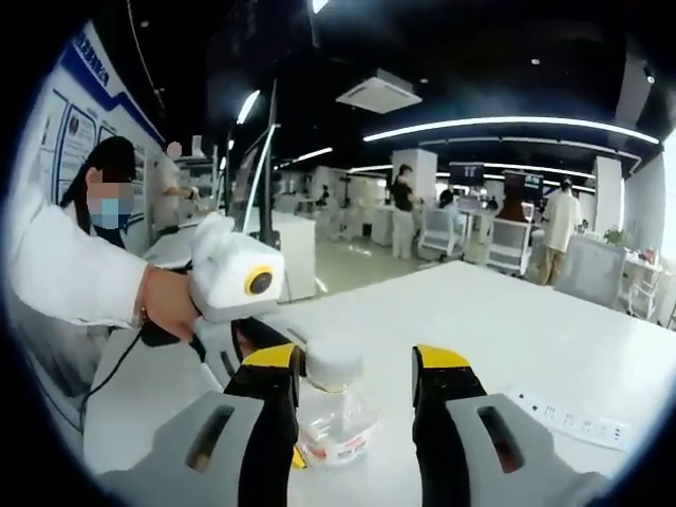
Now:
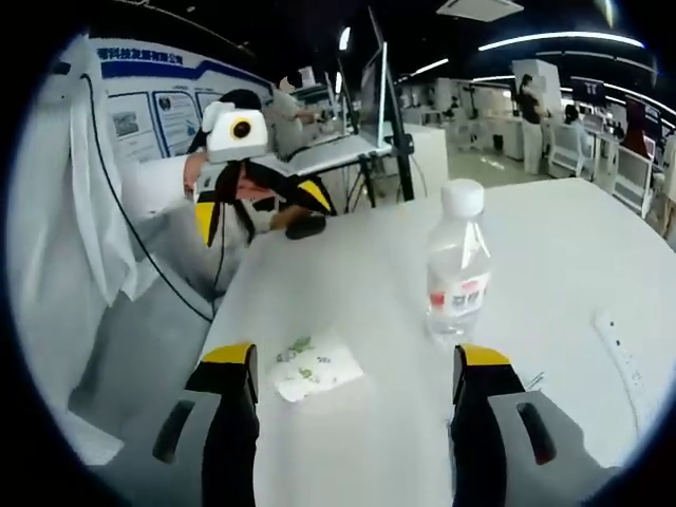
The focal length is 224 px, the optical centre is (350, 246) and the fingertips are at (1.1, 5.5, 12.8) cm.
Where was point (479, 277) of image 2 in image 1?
[363, 432]
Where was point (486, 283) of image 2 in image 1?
[373, 431]
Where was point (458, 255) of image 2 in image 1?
[338, 422]
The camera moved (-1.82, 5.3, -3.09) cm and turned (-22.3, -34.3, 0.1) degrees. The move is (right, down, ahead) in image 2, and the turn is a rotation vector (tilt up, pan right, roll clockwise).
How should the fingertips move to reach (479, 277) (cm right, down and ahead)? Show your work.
In image 1: (363, 432)
Lens distortion: too large to triangulate
Depth by eye ~ 15.3 cm
Right of the camera ~ 10.0 cm
Down from the camera ~ 2.4 cm
Offset = (right, down, depth) - fingertips = (10.0, 2.4, 15.3) - (1.1, 5.5, 12.8) = (8.9, -3.1, 2.5) cm
Would closing now pinch that exact spot? no
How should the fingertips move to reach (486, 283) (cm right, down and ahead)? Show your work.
In image 1: (373, 431)
Lens distortion: too large to triangulate
Depth by eye ~ 16.1 cm
Right of the camera ~ 11.4 cm
Down from the camera ~ 3.1 cm
Offset = (right, down, depth) - fingertips = (11.4, 3.1, 16.1) - (1.1, 5.5, 12.8) = (10.3, -2.4, 3.3) cm
Would closing now pinch that exact spot? no
